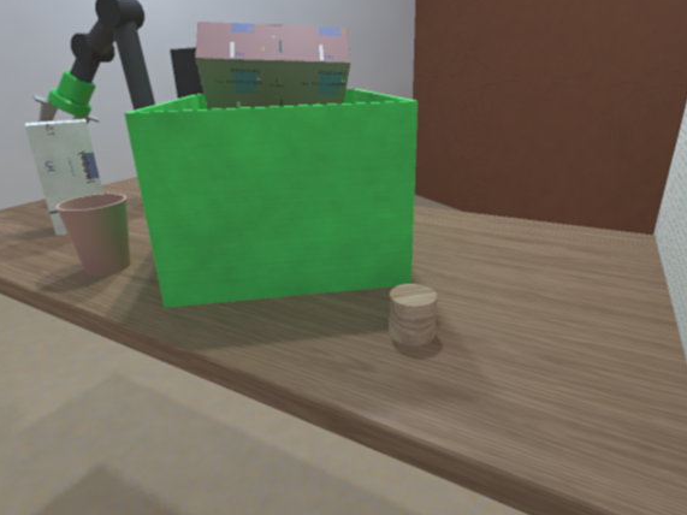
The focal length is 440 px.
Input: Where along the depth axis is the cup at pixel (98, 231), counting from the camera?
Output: 22.6 inches
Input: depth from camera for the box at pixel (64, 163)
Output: 28.8 inches
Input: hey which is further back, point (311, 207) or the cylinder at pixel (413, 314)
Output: point (311, 207)
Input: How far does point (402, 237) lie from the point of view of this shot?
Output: 20.6 inches
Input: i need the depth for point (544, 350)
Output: 16.5 inches
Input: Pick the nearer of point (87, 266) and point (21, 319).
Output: point (87, 266)
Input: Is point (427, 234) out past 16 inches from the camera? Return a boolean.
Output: true
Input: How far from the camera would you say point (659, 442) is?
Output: 12.4 inches
